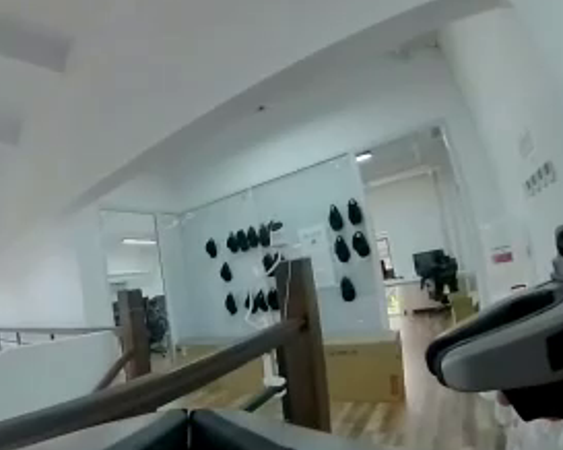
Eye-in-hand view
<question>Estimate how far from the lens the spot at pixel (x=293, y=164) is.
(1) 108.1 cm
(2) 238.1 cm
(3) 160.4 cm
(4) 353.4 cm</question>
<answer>(4)</answer>
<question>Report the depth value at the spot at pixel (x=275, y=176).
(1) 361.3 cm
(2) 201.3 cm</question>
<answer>(1)</answer>
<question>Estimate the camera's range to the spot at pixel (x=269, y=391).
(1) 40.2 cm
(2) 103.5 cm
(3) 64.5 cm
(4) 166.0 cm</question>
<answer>(2)</answer>
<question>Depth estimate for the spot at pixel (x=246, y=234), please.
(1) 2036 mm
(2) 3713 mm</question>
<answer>(2)</answer>
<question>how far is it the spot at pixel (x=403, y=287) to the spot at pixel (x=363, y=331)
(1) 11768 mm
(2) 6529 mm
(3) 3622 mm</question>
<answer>(3)</answer>
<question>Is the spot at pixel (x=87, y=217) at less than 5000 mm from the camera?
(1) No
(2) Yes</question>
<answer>(2)</answer>
